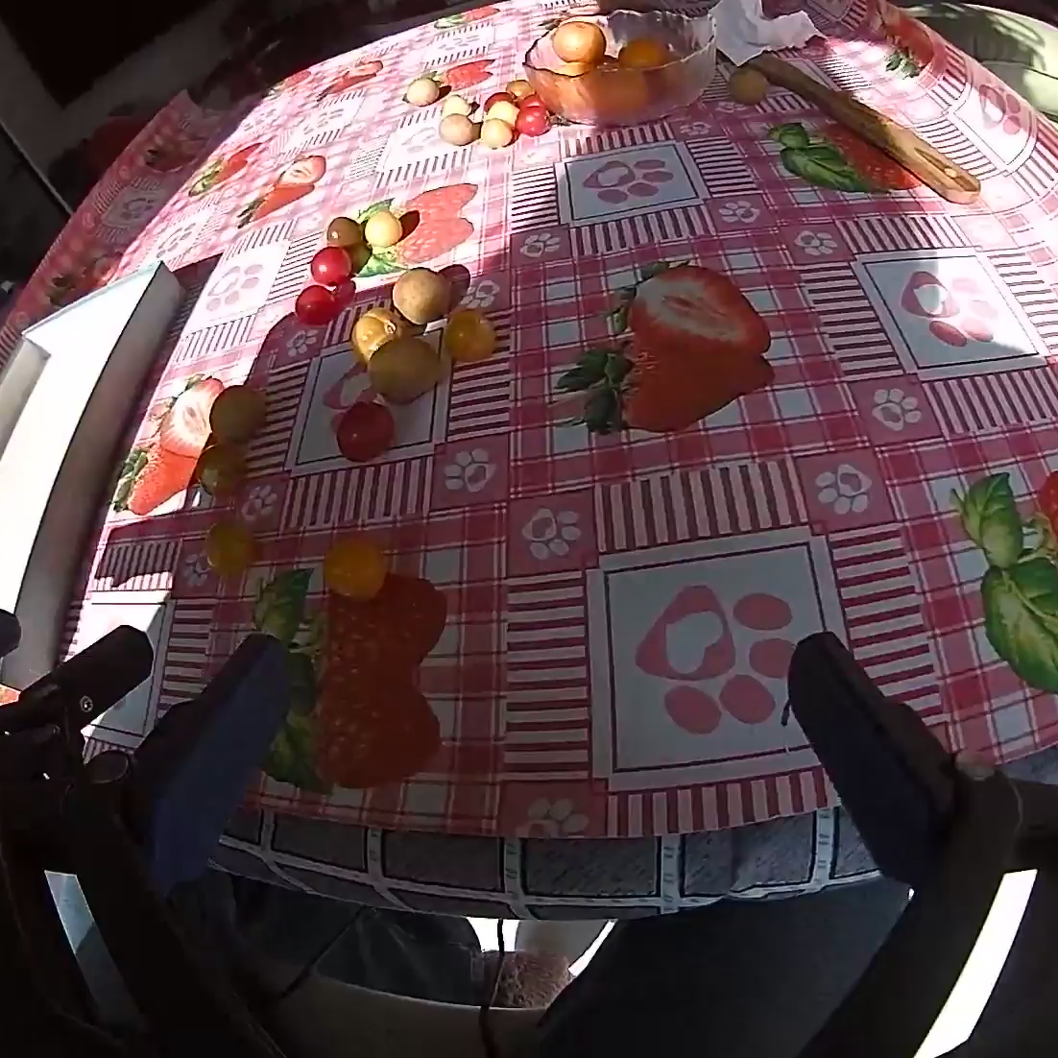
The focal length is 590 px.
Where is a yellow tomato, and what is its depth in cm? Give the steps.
Location: (352, 563)
Edge pixels: (347, 596), (362, 538)
Size in pixels = sqrt((362 - 347)^2 + (596 - 538)^2) = 60 px
Actual size ≈ 2.0 cm
Distance = focal length * actual size / size in pixels = 590 * 2.0 / 60 = 19.7 cm
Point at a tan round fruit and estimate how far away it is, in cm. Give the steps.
Location: (406, 368)
Edge pixels: (371, 385), (435, 353)
Size in pixels = sqrt((435 - 371)^2 + (385 - 353)^2) = 72 px
Actual size ≈ 2.8 cm
Distance = focal length * actual size / size in pixels = 590 * 2.8 / 72 = 22.9 cm
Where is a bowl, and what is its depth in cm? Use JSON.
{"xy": [613, 95], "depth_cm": 28.4}
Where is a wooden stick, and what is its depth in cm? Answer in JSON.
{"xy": [928, 164], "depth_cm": 22.7}
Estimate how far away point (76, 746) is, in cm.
9.5
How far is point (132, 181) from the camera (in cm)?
50.9
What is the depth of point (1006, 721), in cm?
11.6
